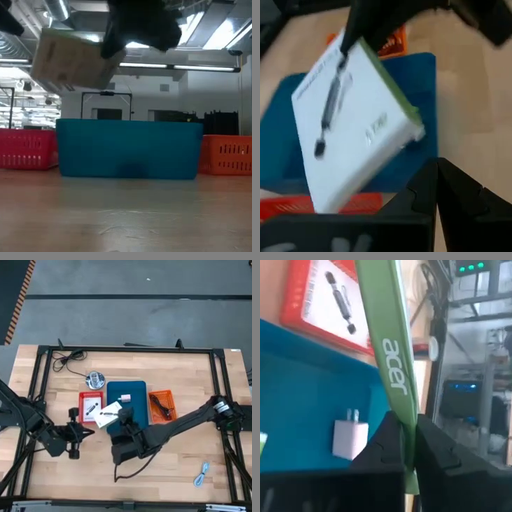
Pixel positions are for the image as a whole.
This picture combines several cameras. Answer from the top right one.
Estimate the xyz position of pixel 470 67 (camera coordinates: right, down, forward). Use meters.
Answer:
(0.143, -0.100, 0.369)

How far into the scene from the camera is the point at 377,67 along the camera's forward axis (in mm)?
172

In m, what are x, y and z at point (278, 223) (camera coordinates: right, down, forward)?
(-0.017, 0.015, 0.036)

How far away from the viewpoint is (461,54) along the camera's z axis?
39.4 cm

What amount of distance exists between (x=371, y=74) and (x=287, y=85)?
0.869 ft

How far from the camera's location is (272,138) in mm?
351

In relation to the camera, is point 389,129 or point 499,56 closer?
point 389,129

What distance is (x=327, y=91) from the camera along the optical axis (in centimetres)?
21.2

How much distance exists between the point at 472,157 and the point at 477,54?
0.660ft

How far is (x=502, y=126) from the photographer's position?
0.29 meters

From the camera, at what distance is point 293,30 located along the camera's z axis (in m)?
0.66

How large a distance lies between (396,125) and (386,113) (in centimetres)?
1.3

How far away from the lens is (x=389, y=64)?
1.113ft

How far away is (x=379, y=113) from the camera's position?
0.16 metres

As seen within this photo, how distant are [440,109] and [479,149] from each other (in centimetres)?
8.8

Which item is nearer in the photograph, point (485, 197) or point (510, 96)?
point (485, 197)

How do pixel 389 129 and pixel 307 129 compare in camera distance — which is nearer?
pixel 389 129
